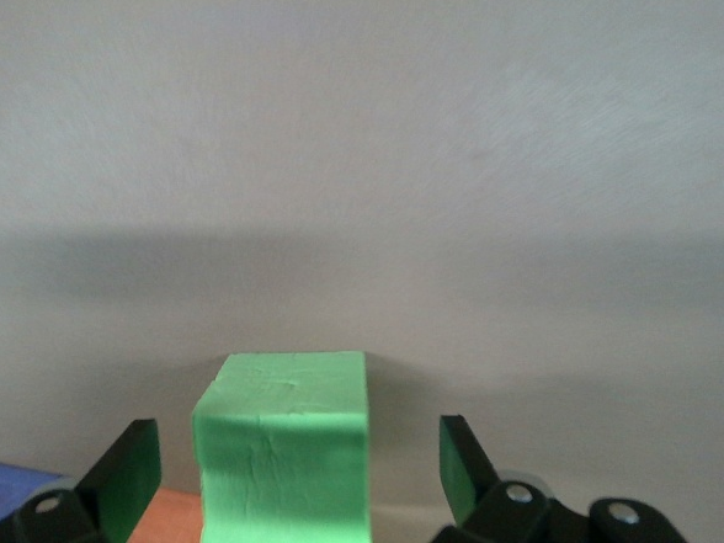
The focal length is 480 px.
**Which side of the orange block seen at (172, 518) is its far side from the gripper, right or left, as the camera sees it?**
left

**Suppose a camera move to centre the orange block seen at (172, 518) is too large. Which side of centre will the orange block seen at (172, 518) end up on, left or right?**
right

**Trimming the image upward from its lower edge, which of the orange block seen at (172, 518) or the green block seen at (278, 419) is the first to be trimmed off?**
the orange block

